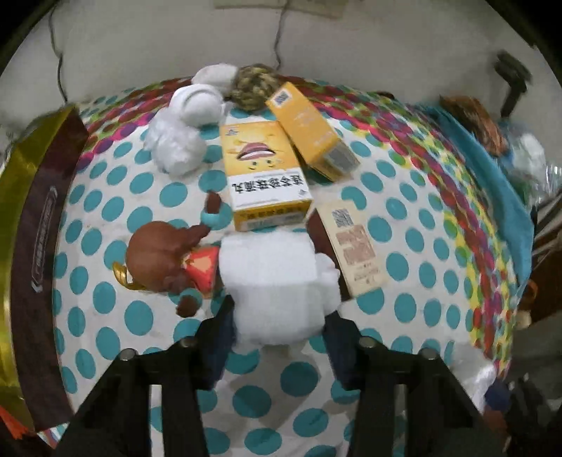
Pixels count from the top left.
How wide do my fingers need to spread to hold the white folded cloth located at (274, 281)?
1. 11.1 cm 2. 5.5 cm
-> 2. 5.5 cm
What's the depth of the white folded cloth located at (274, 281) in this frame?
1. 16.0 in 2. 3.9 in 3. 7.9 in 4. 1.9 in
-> 2. 3.9 in
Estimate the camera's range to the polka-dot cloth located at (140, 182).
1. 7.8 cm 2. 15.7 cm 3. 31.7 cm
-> 2. 15.7 cm
